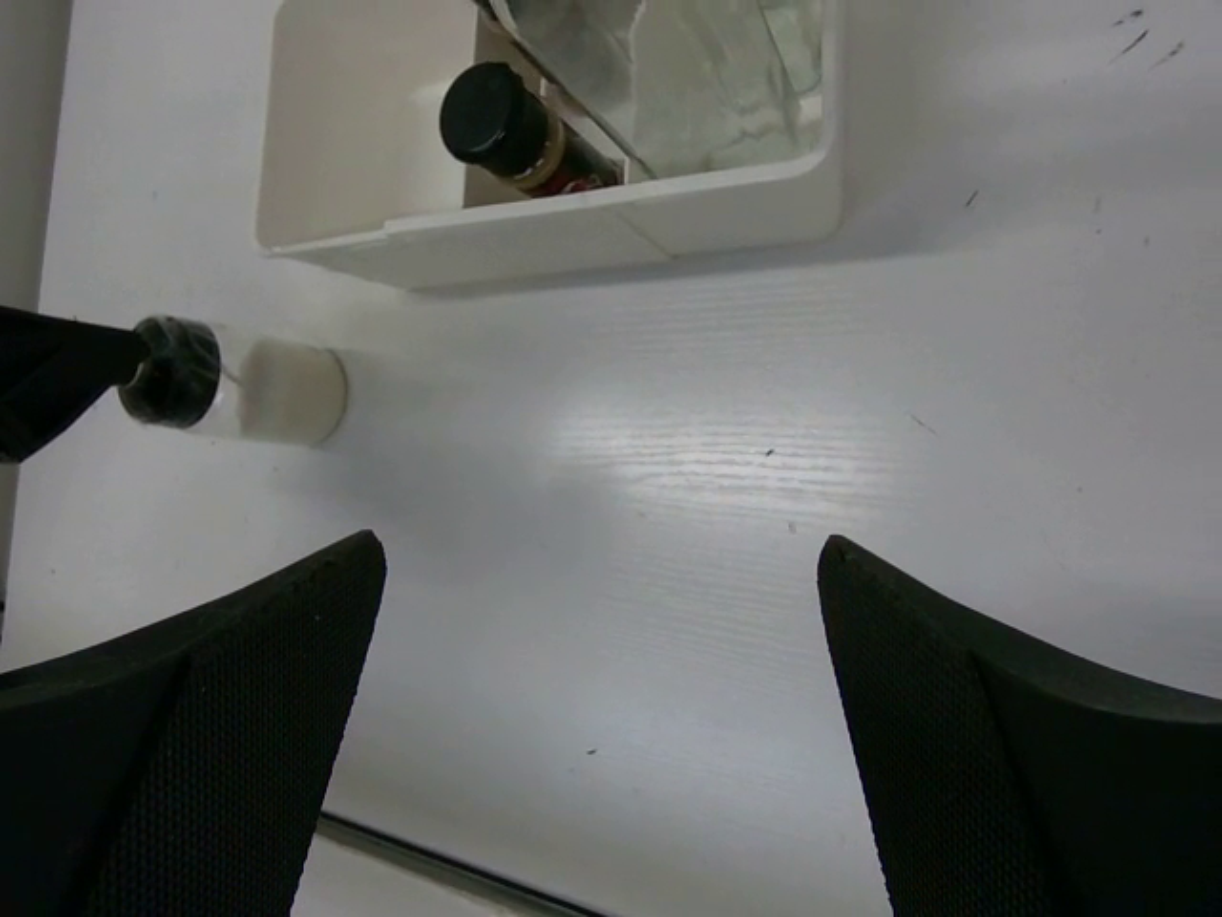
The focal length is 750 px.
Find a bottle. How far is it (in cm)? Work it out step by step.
Pixel: (499, 128)
Edges: (497, 175), (554, 113)
Span in pixels = sqrt((554 - 497)**2 + (175 - 113)**2) = 84 px
Real span ~ 3.4 cm
Distance from the camera = focal length * real span / span in pixels = 750 * 3.4 / 84 = 30.4 cm
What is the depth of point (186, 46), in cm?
58.1
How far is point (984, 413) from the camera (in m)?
0.308
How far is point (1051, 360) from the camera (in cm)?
29.9
